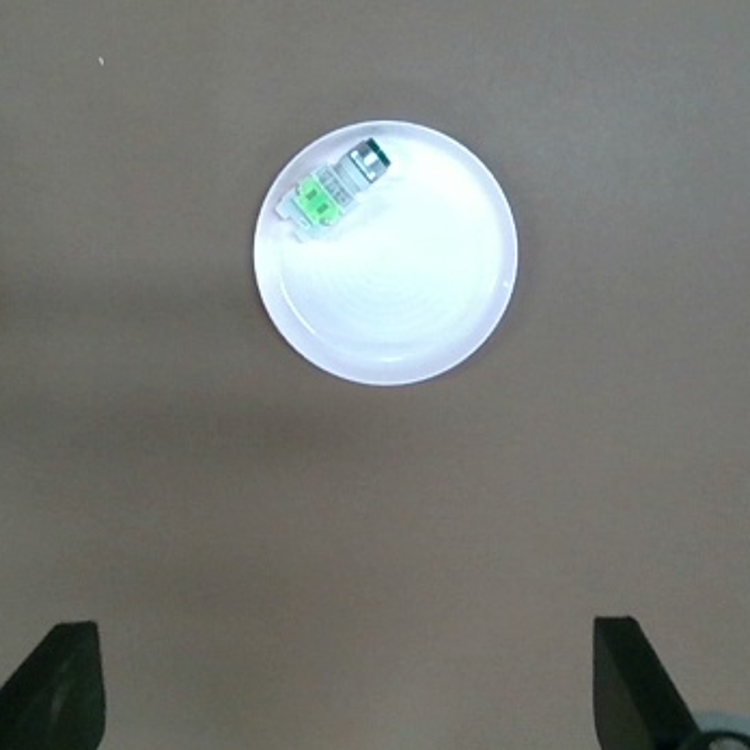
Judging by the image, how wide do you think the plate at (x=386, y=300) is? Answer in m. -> About 0.183 meters.
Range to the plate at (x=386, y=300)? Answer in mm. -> About 602 millimeters.
